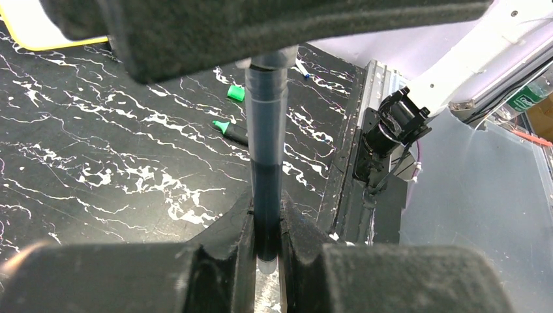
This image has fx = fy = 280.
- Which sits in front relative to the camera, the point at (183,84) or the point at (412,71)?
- The point at (183,84).
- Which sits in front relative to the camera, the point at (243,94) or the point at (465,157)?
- The point at (243,94).
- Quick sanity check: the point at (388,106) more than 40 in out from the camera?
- No.
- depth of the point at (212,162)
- ~18 in.
